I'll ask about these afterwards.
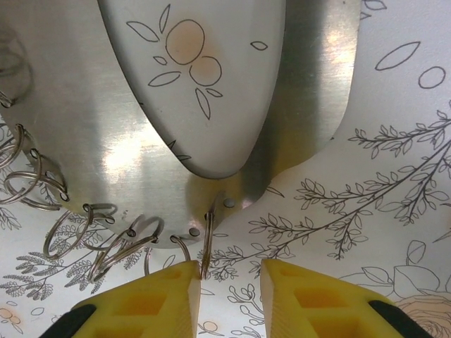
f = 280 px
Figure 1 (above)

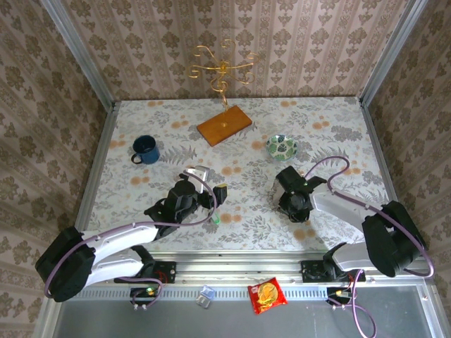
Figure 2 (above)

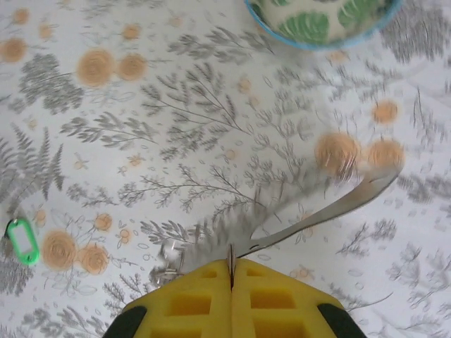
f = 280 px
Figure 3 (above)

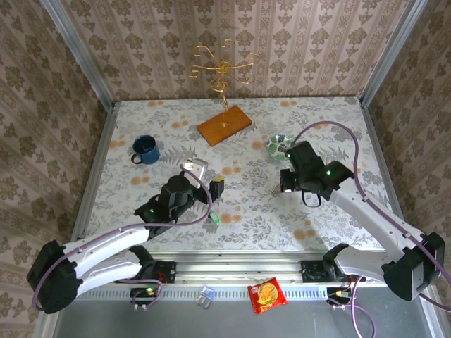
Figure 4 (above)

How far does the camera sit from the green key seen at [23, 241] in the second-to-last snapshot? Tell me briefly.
Roughly 0.285m.

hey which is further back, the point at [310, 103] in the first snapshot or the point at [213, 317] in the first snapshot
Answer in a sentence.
The point at [213, 317] in the first snapshot is further.

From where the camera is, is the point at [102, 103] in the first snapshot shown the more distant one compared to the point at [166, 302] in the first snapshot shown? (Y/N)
Y

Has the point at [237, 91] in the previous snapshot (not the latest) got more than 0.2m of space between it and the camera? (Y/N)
Y

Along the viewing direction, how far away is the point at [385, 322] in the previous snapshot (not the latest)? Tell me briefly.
0.231m, roughly.

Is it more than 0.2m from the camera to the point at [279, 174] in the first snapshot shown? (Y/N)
N

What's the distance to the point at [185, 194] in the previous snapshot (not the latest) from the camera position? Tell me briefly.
Around 0.266m.

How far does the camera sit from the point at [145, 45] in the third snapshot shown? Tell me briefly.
Approximately 0.283m.

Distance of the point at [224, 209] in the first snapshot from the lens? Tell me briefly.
0.100m from the camera.

